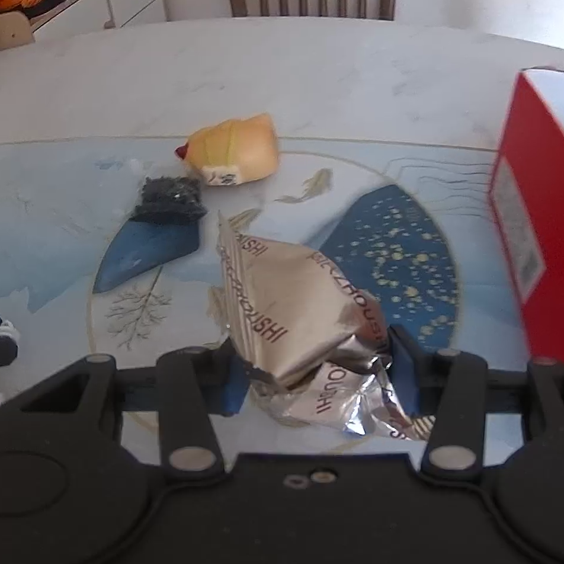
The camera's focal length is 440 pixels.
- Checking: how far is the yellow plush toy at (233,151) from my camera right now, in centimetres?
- Its depth is about 30.3 cm.
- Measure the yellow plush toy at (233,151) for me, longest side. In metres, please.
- Somewhere around 0.067 m.
